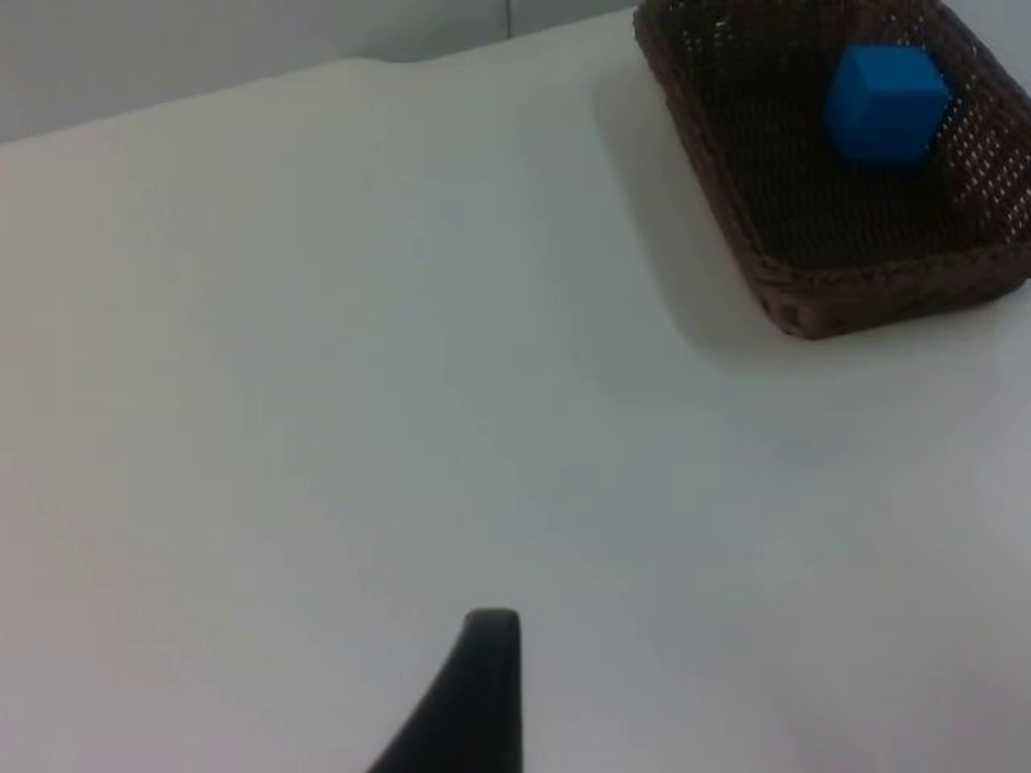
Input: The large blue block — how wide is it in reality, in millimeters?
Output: 71 millimetres
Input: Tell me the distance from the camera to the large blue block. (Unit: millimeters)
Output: 575 millimetres
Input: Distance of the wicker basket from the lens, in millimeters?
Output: 532 millimetres
